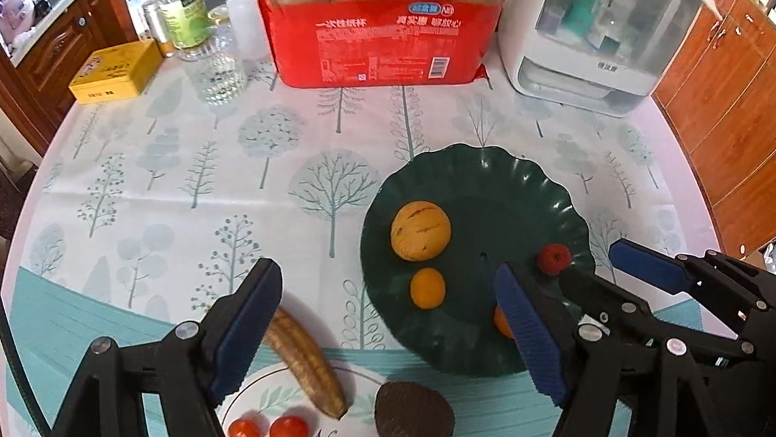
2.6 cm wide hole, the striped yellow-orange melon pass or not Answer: no
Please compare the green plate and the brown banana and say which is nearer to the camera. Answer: the brown banana
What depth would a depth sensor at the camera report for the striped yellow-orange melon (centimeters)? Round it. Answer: approximately 28 cm
